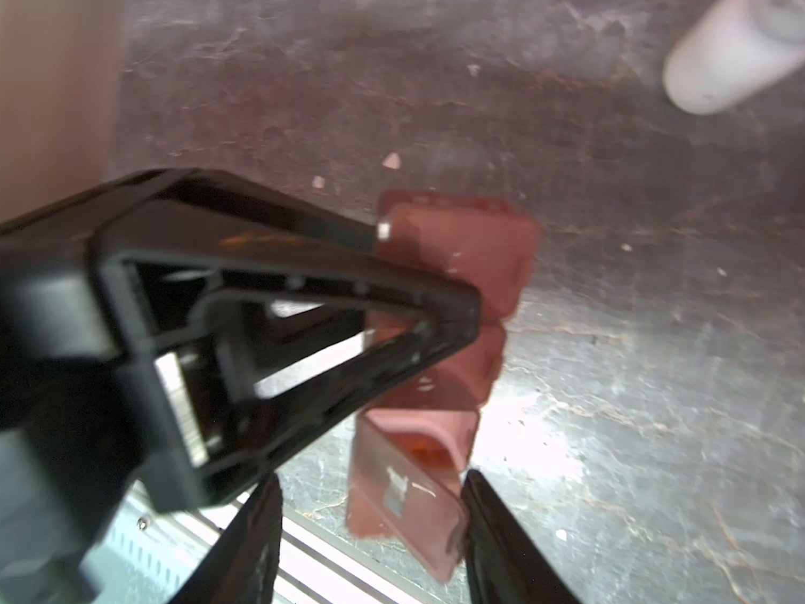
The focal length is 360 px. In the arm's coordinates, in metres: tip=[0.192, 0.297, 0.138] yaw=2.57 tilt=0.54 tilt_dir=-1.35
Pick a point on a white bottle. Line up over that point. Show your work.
White bottle: pixel (771, 24)
Spot straight below the gripper: (446, 361)
Error right in the picture ≈ 0.102 m
Error up in the picture ≈ 0.122 m
Picture right, in the arm's axes = (cos(yaw), sin(yaw)) = (cos(2.57), sin(2.57)) = (-0.841, 0.541)
Picture up, in the arm's axes = (-sin(yaw), cos(yaw)) = (-0.541, -0.841)
Move = error right × picture right + error up × picture up = 0.102 × (-0.841, 0.541) + 0.122 × (-0.541, -0.841) = (-0.152, -0.047) m
Goal = tip + move = (0.192, 0.297) + (-0.152, -0.047) = (0.040, 0.250) m
Distance to move = √((-0.152)² + (-0.047)²) = 0.159 m
Lined up to begin with (within 0.02 m)? 0.159 ≥ 0.02, so no
